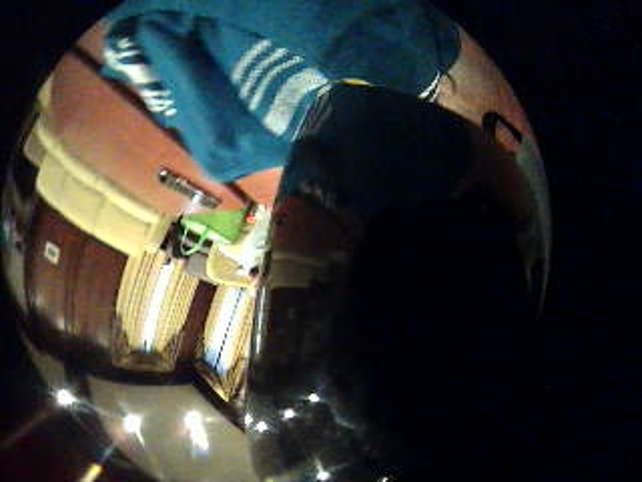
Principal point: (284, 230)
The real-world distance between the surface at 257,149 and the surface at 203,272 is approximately 2.090 meters.
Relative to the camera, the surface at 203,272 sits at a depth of 1.833 meters.
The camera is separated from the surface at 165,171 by 0.269 meters.
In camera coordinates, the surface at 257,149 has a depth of 0.117 meters.
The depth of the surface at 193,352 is 2.835 meters.
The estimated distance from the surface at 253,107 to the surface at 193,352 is 4.732 meters.
